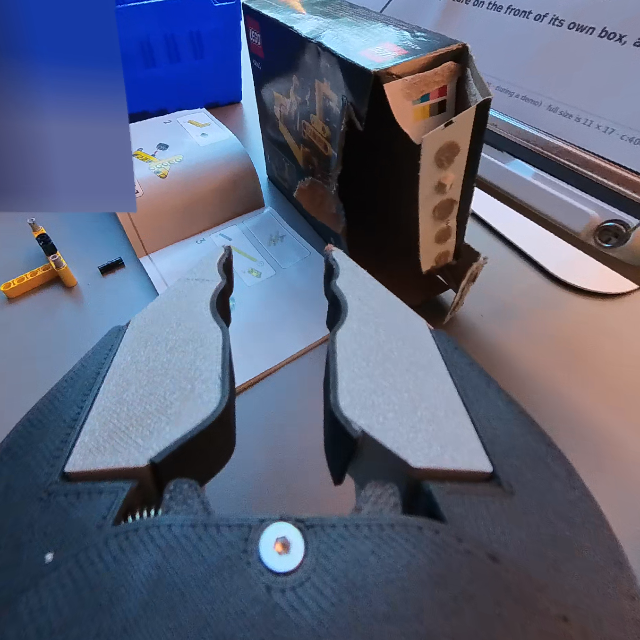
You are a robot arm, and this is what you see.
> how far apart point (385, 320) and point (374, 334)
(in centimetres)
0.7 centimetres
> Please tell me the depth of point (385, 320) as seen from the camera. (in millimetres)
100 millimetres
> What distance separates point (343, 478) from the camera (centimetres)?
16.9 centimetres
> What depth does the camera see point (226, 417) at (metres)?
0.075 metres
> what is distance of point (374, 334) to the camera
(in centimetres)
9.5 centimetres
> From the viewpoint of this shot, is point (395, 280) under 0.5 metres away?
Yes
